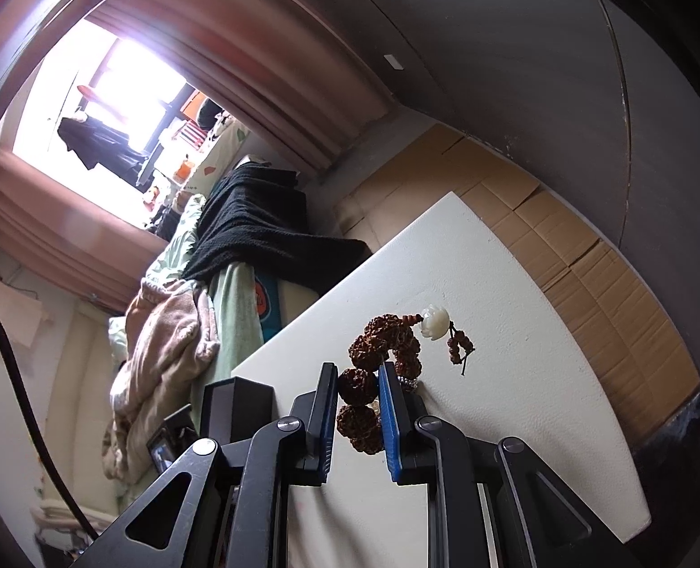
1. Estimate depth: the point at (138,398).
55.9 centimeters
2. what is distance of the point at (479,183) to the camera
80.1 centimeters
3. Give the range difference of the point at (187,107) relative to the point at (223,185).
50.3 centimeters
